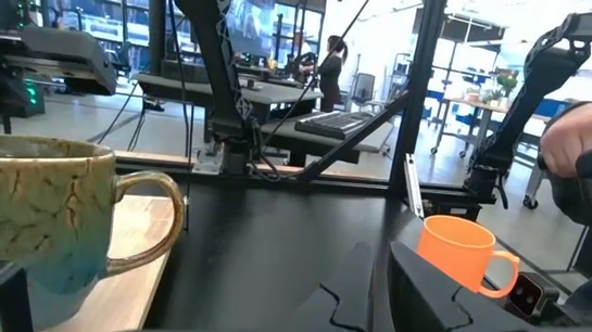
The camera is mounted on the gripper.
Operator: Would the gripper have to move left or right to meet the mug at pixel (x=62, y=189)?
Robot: left
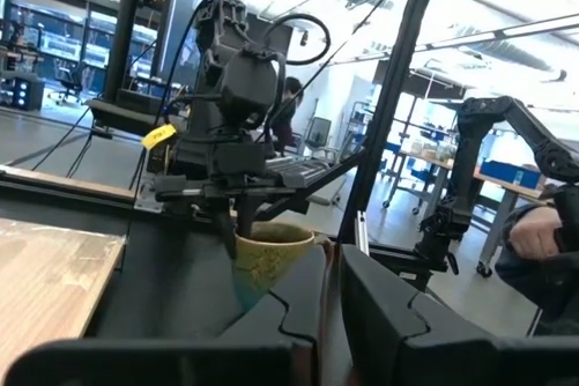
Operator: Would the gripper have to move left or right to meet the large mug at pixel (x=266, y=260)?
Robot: left
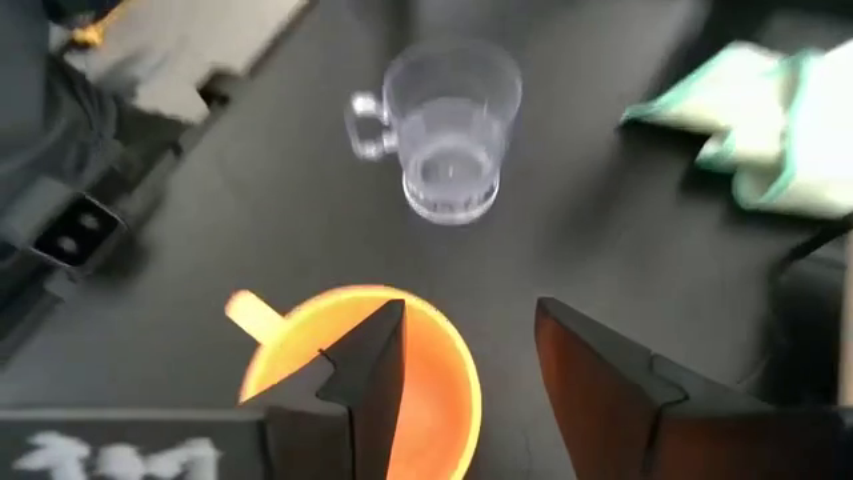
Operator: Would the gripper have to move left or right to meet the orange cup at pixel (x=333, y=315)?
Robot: left
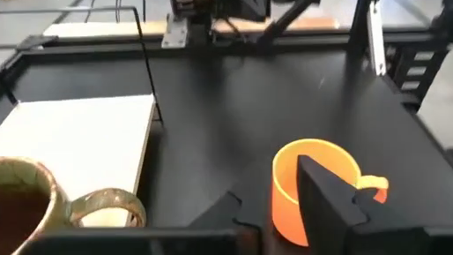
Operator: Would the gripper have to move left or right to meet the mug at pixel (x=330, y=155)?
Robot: right
